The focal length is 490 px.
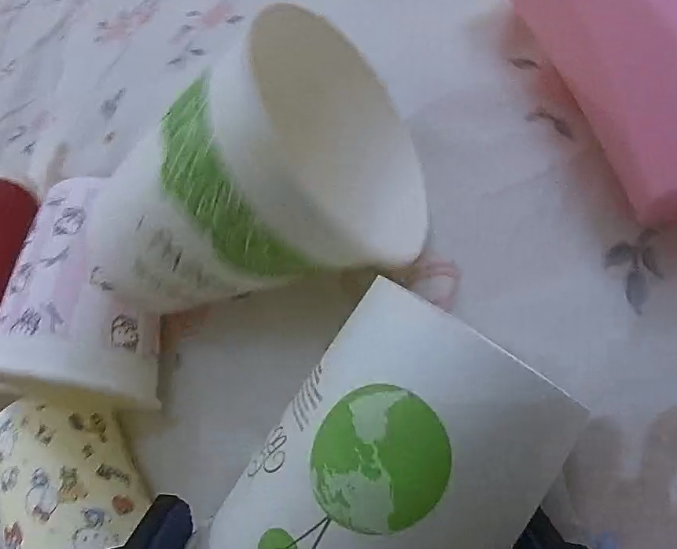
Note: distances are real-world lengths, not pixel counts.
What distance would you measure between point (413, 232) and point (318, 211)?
0.037 meters

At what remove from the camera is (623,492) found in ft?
0.307

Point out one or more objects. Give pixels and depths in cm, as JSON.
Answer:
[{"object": "pink foam block", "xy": [638, 32], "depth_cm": 7.7}, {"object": "pink-patterned cup", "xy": [64, 315], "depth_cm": 12.5}, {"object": "green-banded white cup", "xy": [237, 196], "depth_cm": 9.7}, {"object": "yellow cartoon cup", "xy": [64, 479], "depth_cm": 12.6}]

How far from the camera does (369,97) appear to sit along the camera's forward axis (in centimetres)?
13.2

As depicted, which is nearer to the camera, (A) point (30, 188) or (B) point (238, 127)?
(B) point (238, 127)

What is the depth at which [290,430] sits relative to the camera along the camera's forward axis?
9.2cm

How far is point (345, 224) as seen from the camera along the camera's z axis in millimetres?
99

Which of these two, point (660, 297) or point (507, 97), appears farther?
point (507, 97)

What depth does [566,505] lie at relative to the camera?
3.92 inches

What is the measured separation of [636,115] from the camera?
0.084m

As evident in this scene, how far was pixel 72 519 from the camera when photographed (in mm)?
118

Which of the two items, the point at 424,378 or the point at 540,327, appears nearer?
the point at 424,378

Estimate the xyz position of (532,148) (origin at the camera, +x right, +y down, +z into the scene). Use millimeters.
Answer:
(53, -37, 125)

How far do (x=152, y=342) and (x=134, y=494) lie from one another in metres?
0.054

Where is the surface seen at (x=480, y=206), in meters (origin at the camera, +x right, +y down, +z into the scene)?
(0.039, -0.020, 0.129)

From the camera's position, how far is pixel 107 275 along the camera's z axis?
0.133m

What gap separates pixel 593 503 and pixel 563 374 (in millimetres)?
34

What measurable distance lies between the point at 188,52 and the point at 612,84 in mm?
191
